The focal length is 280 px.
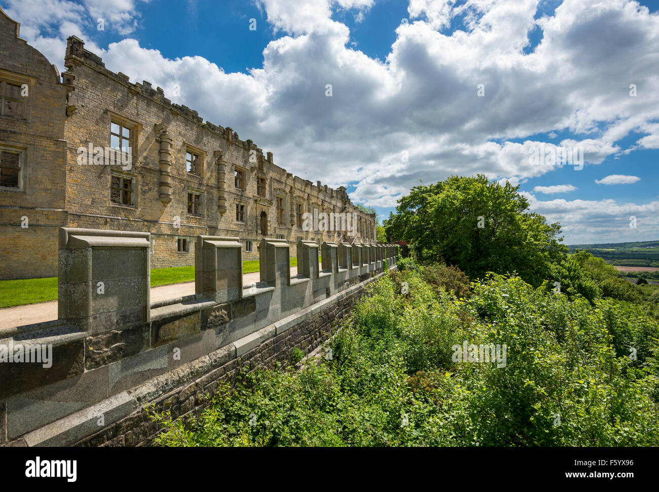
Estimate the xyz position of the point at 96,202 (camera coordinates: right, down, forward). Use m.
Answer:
(-11.05, -2.04, 13.40)

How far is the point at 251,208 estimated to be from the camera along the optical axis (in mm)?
23672

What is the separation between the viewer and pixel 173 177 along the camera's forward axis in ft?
56.3

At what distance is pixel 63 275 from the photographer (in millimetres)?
3061

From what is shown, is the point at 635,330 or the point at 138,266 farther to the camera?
the point at 635,330

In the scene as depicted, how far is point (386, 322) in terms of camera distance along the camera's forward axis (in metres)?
11.5

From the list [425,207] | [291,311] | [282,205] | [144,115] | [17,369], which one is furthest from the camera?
[425,207]

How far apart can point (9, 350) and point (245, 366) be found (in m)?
3.62

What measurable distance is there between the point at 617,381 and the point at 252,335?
7.29m

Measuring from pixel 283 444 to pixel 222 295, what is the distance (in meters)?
2.68

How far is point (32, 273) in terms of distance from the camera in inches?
448

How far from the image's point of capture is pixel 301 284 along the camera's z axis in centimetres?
816

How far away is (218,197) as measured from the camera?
20.5m

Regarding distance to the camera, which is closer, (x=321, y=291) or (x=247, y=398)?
(x=247, y=398)

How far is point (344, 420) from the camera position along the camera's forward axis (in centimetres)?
591

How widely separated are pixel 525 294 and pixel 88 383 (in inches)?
396

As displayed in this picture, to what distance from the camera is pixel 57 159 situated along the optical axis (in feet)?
39.7

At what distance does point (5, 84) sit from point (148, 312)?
15.2 meters

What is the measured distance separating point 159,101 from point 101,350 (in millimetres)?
18052

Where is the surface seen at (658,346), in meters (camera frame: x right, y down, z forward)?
(12.77, 3.89, 10.98)

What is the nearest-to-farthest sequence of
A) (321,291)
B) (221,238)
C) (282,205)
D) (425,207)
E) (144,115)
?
(221,238)
(321,291)
(144,115)
(282,205)
(425,207)

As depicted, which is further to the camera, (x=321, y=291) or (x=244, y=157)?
(x=244, y=157)

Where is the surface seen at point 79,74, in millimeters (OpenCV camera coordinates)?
(-11376, -7791, 12867)
